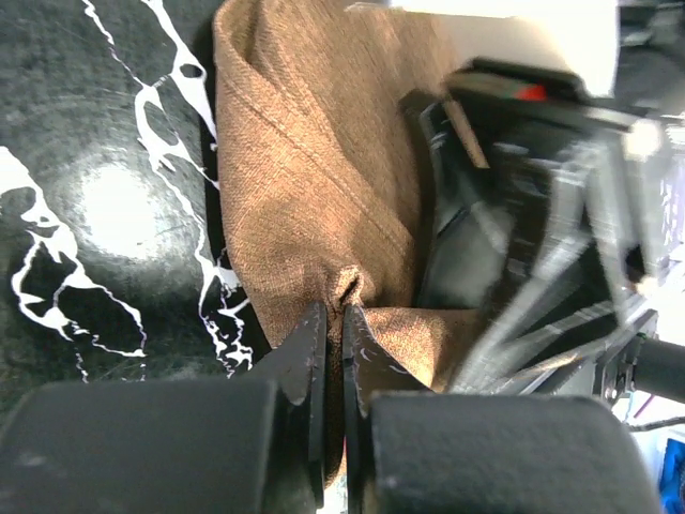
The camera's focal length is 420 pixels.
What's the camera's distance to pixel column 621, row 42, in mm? ~139 mm.
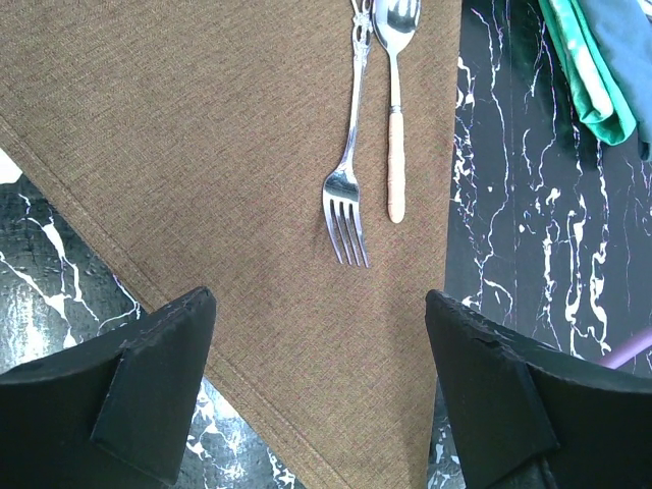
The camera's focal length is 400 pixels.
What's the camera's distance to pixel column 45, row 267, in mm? ~191 mm.
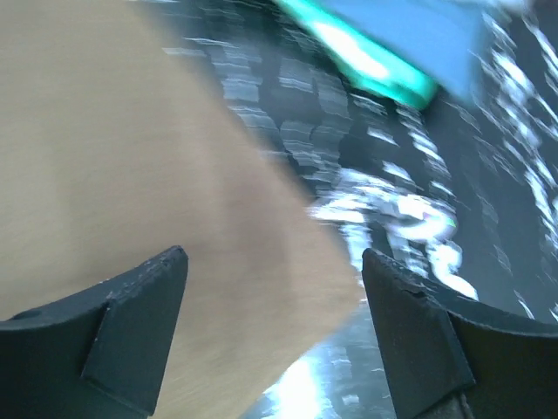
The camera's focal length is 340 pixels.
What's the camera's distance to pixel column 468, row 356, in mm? ~66 mm.
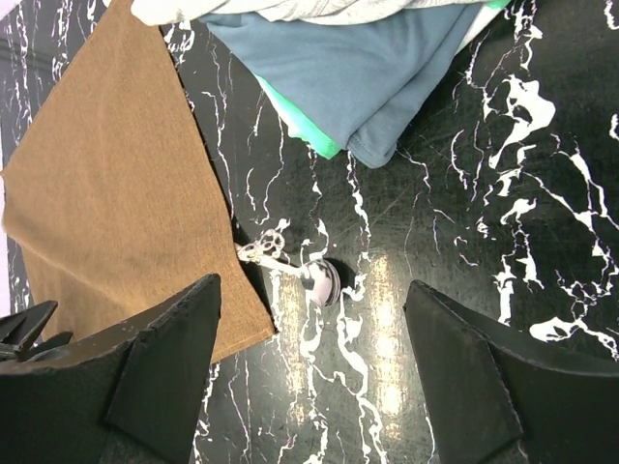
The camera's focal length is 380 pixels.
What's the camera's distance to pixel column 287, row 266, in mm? ~336 mm.
